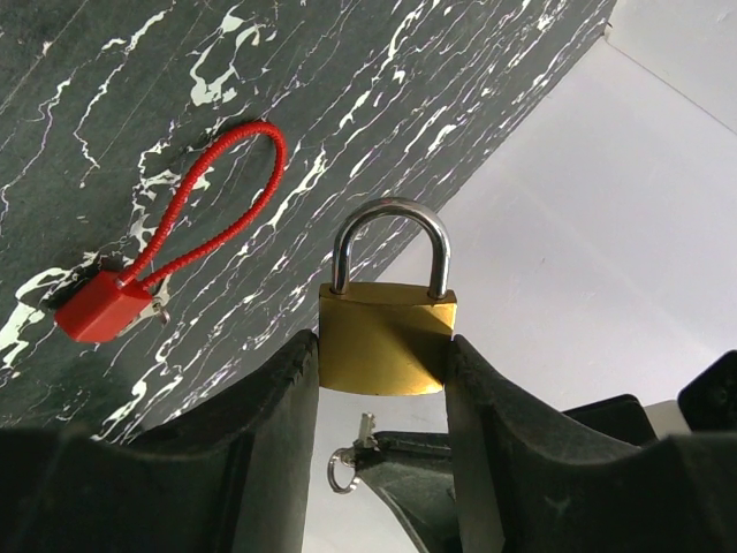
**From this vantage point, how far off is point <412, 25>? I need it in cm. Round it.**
About 29 centimeters from the camera.

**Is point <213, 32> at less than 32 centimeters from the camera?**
Yep

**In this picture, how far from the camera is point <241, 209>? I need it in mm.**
About 296 millimeters.

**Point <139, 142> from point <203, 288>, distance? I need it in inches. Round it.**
Looks like 6 inches.

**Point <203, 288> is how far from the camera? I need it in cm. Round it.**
About 34 centimeters from the camera.

